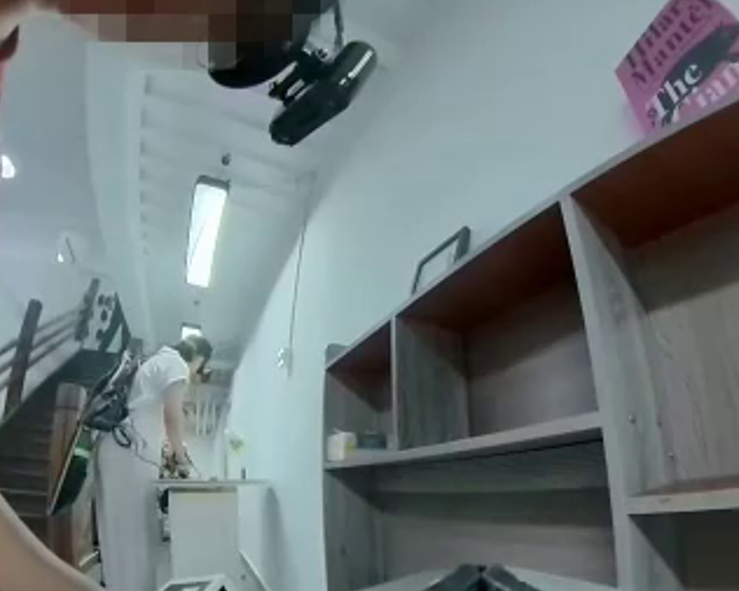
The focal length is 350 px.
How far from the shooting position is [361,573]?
0.595m

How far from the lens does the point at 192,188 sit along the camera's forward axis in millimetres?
2565

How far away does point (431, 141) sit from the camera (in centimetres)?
96.5

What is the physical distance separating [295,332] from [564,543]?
5.239 feet

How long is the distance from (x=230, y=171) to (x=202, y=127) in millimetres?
361

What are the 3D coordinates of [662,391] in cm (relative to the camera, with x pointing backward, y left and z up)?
(-25.5, -28.1, -8.0)

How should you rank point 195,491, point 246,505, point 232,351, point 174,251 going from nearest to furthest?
point 195,491 → point 246,505 → point 174,251 → point 232,351

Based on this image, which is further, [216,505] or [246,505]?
[246,505]

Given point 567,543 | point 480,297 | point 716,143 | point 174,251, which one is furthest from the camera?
point 174,251

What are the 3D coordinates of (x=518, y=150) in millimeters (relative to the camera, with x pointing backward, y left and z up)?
(-611, -252, 276)

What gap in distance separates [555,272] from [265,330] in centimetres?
248.5

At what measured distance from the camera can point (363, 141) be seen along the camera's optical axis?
5.203 ft

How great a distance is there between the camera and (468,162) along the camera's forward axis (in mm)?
754

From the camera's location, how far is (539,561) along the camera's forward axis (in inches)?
12.36

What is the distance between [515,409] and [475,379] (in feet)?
0.328

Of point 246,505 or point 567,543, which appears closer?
point 567,543

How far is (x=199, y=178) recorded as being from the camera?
2.045m

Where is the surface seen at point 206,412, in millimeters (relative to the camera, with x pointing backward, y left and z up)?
(-3884, 1878, -1207)

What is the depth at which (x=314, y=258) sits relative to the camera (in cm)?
178.8

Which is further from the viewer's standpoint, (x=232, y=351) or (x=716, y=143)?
(x=232, y=351)

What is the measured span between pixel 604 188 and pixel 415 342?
34.0 centimetres

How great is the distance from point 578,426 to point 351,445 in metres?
0.505

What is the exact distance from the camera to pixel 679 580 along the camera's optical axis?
158 millimetres
